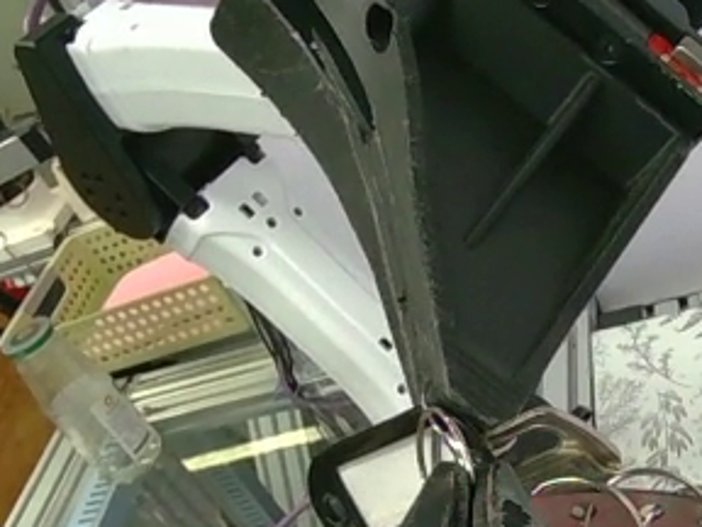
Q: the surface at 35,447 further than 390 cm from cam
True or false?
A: false
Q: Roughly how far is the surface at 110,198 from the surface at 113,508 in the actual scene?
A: 47.4 cm
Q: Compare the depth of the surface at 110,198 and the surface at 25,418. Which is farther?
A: the surface at 25,418
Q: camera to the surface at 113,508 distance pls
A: 90.8 cm
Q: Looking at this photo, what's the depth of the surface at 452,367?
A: 15.5 cm
